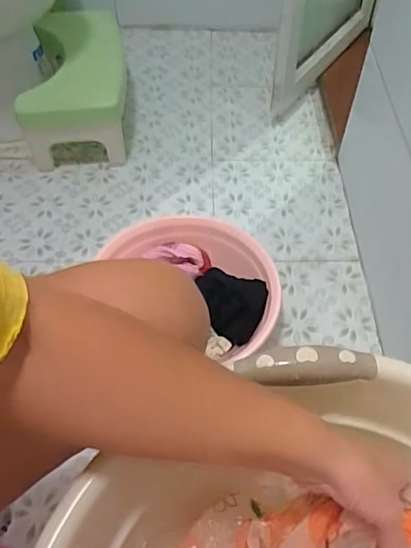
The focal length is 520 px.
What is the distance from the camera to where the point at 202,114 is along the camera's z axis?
1.354 metres

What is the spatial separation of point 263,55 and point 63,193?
0.726m

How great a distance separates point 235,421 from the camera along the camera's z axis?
1.105 ft

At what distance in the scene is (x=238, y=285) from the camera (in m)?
0.914

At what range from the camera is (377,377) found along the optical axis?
42.2 centimetres

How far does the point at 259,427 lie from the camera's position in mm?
339

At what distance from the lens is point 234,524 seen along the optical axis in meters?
0.457

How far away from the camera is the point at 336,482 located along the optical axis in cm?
35.0

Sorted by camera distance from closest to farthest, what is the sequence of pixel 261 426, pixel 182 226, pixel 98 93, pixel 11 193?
pixel 261 426 < pixel 182 226 < pixel 98 93 < pixel 11 193

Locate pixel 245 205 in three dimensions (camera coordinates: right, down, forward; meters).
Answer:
(0.090, -0.153, 1.139)

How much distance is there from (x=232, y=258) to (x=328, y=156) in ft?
1.515

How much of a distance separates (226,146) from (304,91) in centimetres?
29.7

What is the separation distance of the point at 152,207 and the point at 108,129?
0.197 meters

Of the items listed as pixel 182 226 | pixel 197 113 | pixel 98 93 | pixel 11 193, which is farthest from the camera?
pixel 197 113

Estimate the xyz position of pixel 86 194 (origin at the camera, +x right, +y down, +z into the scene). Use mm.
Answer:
(-266, -180, 1189)

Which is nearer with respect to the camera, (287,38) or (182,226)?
(182,226)

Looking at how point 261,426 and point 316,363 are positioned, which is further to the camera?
point 316,363

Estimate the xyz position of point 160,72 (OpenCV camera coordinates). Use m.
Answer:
(-0.129, -0.585, 1.502)

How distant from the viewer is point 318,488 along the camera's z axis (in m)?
0.365

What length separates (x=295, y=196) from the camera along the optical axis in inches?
45.01

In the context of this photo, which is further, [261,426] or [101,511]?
[101,511]

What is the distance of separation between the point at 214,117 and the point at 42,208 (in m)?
0.488

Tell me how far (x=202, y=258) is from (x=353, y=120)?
51.9 cm
